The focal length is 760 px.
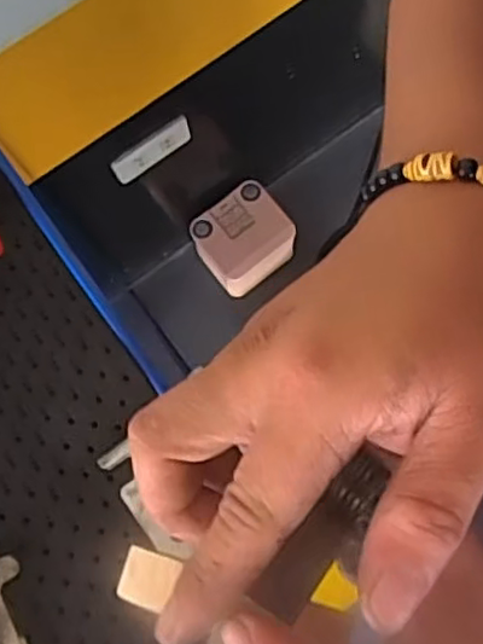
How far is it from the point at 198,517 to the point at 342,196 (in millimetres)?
1455

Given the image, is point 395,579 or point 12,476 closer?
point 395,579

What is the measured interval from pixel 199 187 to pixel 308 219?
40.1cm

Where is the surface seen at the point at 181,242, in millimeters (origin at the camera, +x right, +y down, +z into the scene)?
(-112, -152, 1424)

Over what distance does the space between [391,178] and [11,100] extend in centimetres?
57.0

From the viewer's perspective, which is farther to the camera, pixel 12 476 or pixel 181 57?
pixel 181 57

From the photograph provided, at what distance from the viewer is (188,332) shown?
139.0cm

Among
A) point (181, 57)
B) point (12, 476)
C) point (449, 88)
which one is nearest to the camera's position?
point (449, 88)

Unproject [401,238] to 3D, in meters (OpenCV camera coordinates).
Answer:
(0.051, -0.027, 0.243)

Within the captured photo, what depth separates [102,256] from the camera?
1.318 meters

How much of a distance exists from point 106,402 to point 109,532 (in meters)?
0.078

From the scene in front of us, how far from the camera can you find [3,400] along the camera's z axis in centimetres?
50.2

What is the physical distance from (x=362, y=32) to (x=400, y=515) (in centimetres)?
119.0

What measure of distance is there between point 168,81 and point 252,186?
0.483 m

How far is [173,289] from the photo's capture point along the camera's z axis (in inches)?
55.53

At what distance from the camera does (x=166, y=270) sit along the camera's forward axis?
142.0 cm

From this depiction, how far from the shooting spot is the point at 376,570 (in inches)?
8.35

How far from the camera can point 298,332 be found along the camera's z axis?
22.8cm

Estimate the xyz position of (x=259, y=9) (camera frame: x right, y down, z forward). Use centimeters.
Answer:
(2.1, -37.1, 86.8)

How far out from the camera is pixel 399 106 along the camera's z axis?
296 mm

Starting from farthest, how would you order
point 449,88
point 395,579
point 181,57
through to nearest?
point 181,57 > point 449,88 > point 395,579

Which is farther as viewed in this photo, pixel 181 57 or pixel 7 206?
pixel 181 57

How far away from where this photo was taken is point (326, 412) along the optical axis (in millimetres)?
212
